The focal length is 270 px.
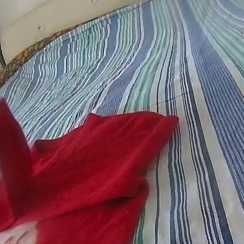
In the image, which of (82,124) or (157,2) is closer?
(82,124)

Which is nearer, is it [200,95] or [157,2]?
[200,95]

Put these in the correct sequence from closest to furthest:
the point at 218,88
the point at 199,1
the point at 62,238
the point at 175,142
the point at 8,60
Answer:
the point at 62,238
the point at 175,142
the point at 218,88
the point at 199,1
the point at 8,60

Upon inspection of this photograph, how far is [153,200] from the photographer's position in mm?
249

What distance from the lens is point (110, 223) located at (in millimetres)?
241

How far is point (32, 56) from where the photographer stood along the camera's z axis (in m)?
1.75

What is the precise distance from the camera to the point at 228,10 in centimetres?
109.3

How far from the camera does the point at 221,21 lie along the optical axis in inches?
37.81

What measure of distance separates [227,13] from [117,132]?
3.051ft

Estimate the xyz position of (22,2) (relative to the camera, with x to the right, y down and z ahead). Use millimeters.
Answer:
(-854, -965, 1903)

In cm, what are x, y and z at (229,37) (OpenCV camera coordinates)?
(26.1, -23.5, 65.0)

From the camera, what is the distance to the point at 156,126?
357mm

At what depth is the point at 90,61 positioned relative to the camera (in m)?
1.34

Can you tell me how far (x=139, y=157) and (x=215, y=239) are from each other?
0.14 meters

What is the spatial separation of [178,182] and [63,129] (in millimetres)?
354

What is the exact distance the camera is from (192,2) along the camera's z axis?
1320 millimetres

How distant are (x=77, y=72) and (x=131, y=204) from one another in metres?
1.08
